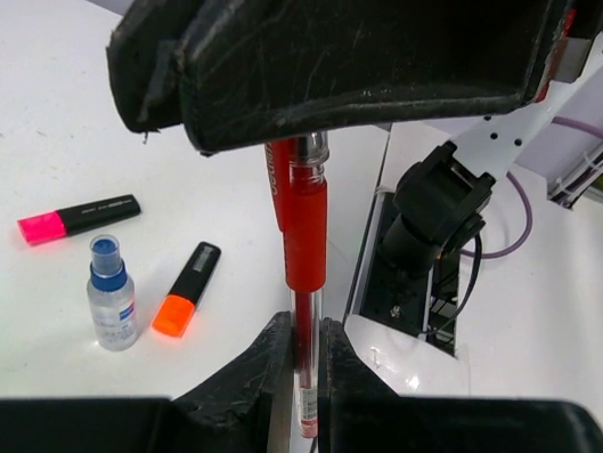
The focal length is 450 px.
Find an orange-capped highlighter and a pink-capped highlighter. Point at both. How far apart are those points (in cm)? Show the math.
Orange-capped highlighter: at (172, 318), depth ≈ 39.0 cm
Pink-capped highlighter: at (76, 219), depth ≈ 41.4 cm
Offset across the image ≈ 13.4 cm
Depth offset = 41.4 − 39.0 = 2.4 cm
Total distance = √(offset across the image² + depth offset²) = √(13.4² + 2.4²) = 13.6 cm
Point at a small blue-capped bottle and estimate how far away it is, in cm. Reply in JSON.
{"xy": [112, 284], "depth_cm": 30.1}
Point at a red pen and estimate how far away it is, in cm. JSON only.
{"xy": [296, 159], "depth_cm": 9.0}
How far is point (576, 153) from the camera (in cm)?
68.6
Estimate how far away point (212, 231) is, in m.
0.474
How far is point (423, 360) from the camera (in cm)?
46.3
